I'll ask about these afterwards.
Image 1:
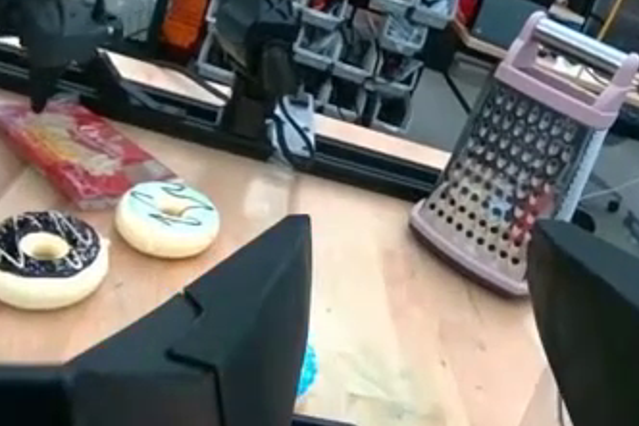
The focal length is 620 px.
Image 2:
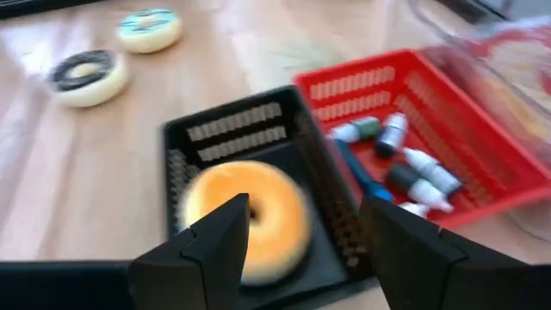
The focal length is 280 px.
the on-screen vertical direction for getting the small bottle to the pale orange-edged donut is down
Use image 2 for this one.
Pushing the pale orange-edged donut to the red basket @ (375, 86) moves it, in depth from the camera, farther
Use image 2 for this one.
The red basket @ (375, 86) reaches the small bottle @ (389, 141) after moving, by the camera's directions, 2 mm to the right, 53 mm down and 26 mm back.
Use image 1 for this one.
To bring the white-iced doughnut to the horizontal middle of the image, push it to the right.
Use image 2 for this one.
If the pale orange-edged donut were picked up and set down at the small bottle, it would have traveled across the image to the right.
